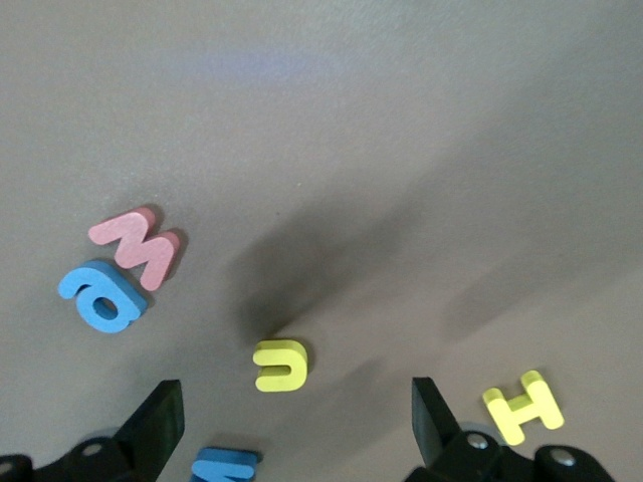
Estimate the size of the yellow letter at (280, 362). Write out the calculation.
Physical size ≈ 2.5 cm
Edges: (280, 338), (280, 392)
Apparent size = 392 − 338 = 54 px
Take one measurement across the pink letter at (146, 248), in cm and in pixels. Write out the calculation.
Physical size ≈ 3.0 cm
Edges: (113, 218), (169, 269)
Apparent size = √((169 − 113)² + (269 − 218)²) = 76 px
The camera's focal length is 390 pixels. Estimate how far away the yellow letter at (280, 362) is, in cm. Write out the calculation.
Depth = focal length × physical size ÷ apparent size = 390 × 2.5 ÷ 54 = 18.1 cm
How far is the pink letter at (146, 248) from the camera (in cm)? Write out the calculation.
Depth = focal length × physical size ÷ apparent size = 390 × 3.0 ÷ 76 = 15.4 cm
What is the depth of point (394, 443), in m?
0.20
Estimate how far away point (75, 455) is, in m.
0.10
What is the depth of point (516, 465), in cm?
10.0
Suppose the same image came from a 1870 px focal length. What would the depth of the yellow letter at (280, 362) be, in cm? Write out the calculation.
Depth = focal length × physical size ÷ apparent size = 1870 × 2.5 ÷ 54 = 86.6 cm
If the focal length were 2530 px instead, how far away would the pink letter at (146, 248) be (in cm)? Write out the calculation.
Depth = focal length × physical size ÷ apparent size = 2530 × 3.0 ÷ 76 = 99.9 cm
